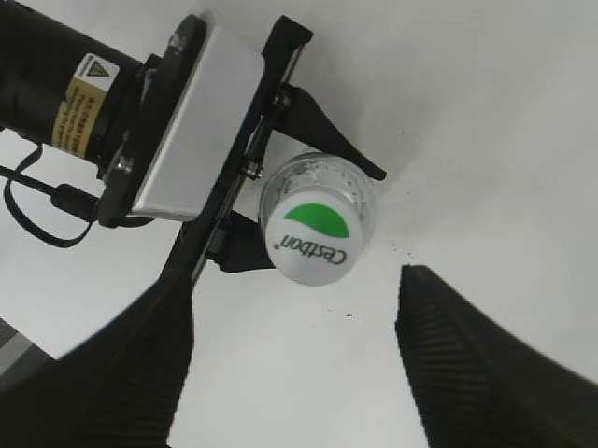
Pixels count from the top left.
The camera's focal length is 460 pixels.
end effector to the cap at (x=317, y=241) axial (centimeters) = 2.9
